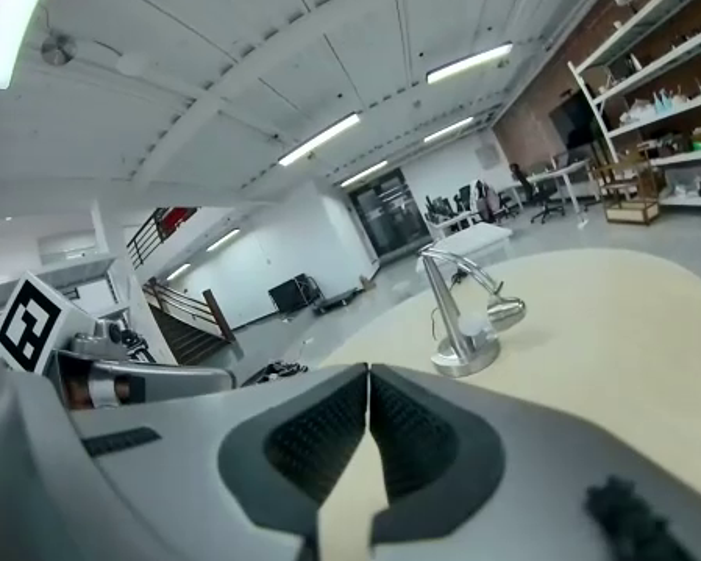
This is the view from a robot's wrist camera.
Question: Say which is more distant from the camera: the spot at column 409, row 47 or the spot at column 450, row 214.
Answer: the spot at column 450, row 214

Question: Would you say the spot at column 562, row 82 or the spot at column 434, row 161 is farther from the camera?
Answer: the spot at column 434, row 161

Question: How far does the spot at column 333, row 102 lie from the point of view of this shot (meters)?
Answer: 2.63 m

